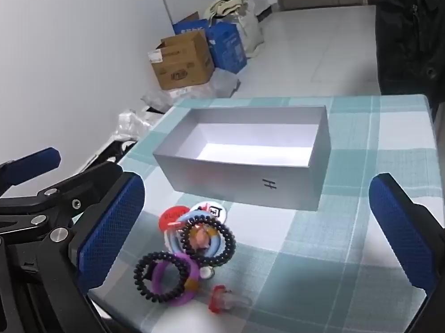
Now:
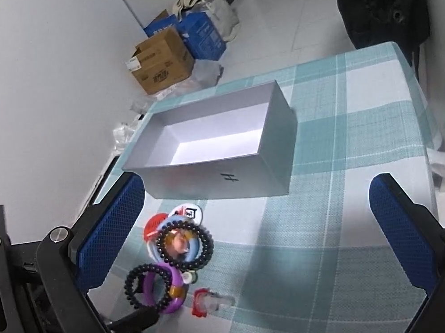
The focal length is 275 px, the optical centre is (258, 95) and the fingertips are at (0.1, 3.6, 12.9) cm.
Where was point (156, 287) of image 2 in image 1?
[165, 277]
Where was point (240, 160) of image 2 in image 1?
[284, 169]
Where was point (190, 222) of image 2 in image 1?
[216, 219]
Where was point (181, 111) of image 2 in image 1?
[217, 113]
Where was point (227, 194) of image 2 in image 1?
[255, 200]
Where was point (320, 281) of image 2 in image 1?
[339, 291]
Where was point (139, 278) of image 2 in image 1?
[150, 265]
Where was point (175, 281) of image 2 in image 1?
[193, 273]
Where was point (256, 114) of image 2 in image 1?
[296, 132]
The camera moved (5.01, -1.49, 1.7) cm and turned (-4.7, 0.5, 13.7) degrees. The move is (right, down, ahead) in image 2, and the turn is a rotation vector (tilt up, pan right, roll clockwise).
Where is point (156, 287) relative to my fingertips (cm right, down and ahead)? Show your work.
In image 1: (165, 277)
Lens distortion: too large to triangulate
Depth by eye ≈ 20.9 cm
Right of the camera ≈ -10.1 cm
Down from the camera ≈ 18.9 cm
Offset = (right, down, depth) − fingertips = (-10.1, 18.9, 20.9) − (0.1, 3.6, 12.9) = (-10.2, 15.3, 8.0) cm
Is that point where the fingertips would close? no
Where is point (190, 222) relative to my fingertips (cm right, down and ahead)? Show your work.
In image 1: (216, 219)
Lens distortion: too large to triangulate
Depth by eye ≈ 24.7 cm
Right of the camera ≈ -6.7 cm
Down from the camera ≈ 12.6 cm
Offset = (right, down, depth) − fingertips = (-6.7, 12.6, 24.7) − (0.1, 3.6, 12.9) = (-6.8, 9.0, 11.8) cm
Is that point where the fingertips would close? no
